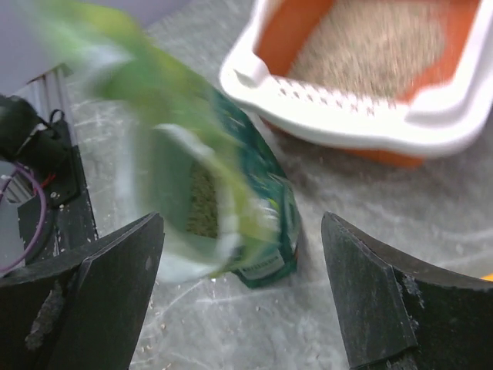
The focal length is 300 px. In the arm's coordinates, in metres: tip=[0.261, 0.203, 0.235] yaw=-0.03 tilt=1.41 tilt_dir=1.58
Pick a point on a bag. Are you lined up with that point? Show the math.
Bag: at (208, 203)
Going straight down, the gripper lands at: (299, 298)
Offset right in the picture: about -0.098 m
Offset up in the picture: about 0.106 m
Picture right, in the arm's axes = (cos(yaw), sin(yaw)) = (cos(-0.03), sin(-0.03)) = (1.000, -0.030)
Picture up, in the arm's axes = (-sin(yaw), cos(yaw)) = (0.030, 1.000)
Move = offset right * picture right + offset up * picture up = -0.098 * (1.000, -0.030) + 0.106 * (0.030, 1.000) = (-0.095, 0.109) m
Target = tip + move = (0.261, 0.203) + (-0.095, 0.109) = (0.166, 0.312) m
Length of the move = sqrt((-0.095)^2 + 0.109^2) = 0.145 m
Lined up (within 0.02 m)? 0.145 >= 0.02, so no
